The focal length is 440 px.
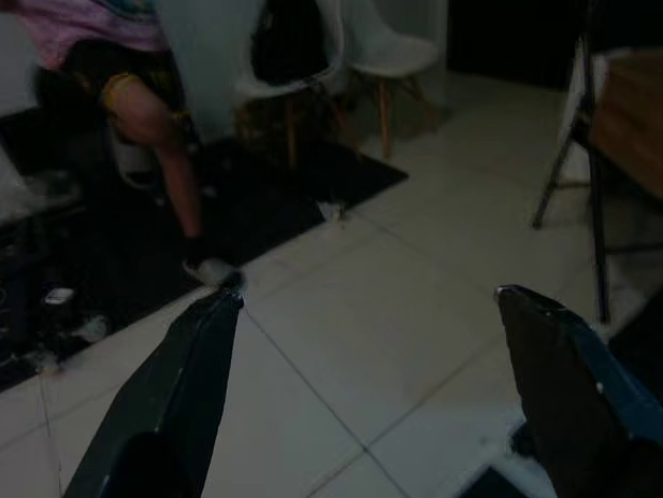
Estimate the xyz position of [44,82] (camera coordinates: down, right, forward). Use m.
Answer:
(-0.419, -0.721, 1.113)

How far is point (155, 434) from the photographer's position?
66mm

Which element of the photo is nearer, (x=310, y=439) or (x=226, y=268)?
(x=310, y=439)

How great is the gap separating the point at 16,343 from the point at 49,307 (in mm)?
112

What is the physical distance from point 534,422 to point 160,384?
73 mm

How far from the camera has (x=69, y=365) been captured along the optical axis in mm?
1186

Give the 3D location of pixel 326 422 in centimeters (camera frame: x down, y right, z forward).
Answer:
(36.7, -1.1, 93.8)

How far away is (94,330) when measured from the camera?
1.212 metres

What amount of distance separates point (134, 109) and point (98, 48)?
19.8 centimetres

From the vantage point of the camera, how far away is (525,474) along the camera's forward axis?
781mm

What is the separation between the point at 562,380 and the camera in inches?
3.14

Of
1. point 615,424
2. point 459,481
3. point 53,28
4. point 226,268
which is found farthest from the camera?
point 226,268

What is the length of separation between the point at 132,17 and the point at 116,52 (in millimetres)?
119

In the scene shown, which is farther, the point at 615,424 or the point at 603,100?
the point at 603,100

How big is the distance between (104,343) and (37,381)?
0.586 feet

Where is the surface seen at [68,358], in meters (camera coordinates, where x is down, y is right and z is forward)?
(0.297, -0.713, 1.204)

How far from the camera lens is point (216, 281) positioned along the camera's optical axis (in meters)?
1.301

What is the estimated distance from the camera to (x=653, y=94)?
31.12 inches

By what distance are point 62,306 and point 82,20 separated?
2.322 feet

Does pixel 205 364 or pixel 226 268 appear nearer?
pixel 205 364

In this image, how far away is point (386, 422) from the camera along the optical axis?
91.2cm

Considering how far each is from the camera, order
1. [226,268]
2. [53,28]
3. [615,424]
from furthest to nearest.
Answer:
1. [226,268]
2. [53,28]
3. [615,424]

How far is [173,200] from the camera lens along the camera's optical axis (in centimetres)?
127.5
